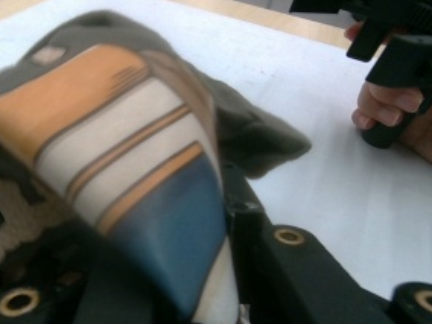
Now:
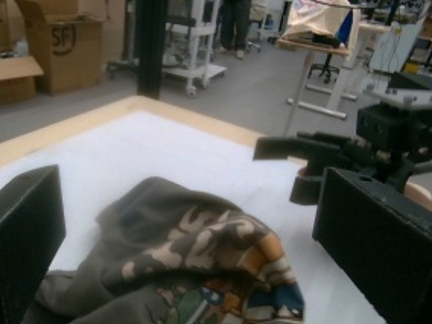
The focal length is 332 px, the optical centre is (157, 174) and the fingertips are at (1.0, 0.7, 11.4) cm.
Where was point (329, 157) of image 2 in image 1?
[404, 10]
